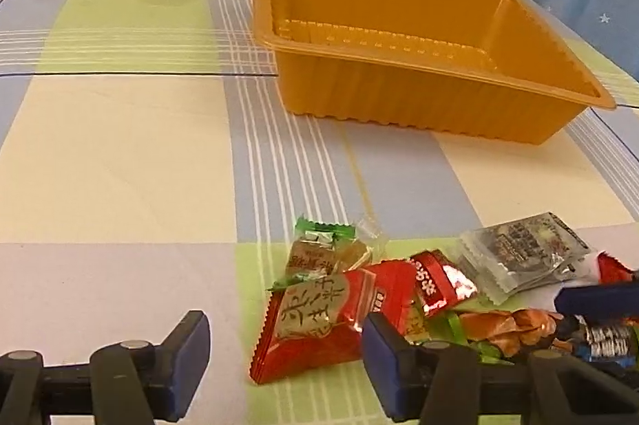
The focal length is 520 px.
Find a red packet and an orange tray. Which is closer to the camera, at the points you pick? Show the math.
Red packet: pixel (314, 319), depth ≈ 19.3 cm
Orange tray: pixel (478, 36), depth ≈ 48.4 cm
Depths: 19.3 < 48.4
Closer to the camera: red packet
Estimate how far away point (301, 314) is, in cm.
19.6
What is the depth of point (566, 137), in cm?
40.0
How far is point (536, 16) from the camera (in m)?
0.430
